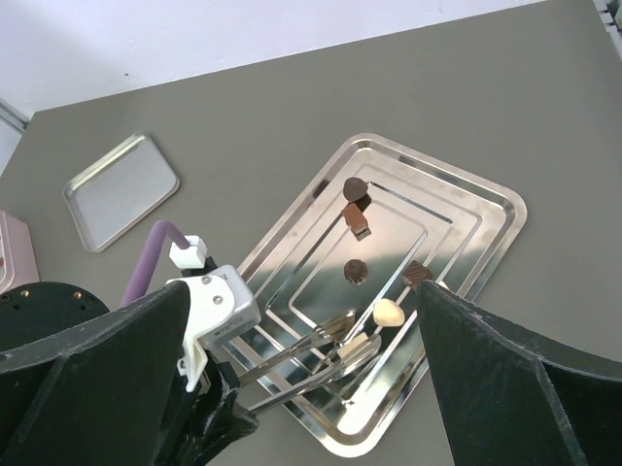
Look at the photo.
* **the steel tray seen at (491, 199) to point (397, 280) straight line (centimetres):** 14.8
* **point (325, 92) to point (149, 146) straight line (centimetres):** 33.2
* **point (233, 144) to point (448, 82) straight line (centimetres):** 34.6
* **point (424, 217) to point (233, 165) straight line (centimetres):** 30.9
